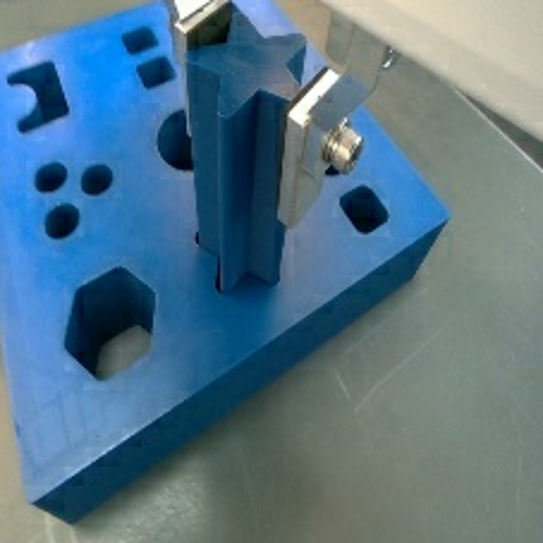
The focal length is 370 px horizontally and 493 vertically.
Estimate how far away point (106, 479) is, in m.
0.166
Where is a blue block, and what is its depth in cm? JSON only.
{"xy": [92, 233], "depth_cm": 19.2}
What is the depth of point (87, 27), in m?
0.282
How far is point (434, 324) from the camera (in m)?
0.234
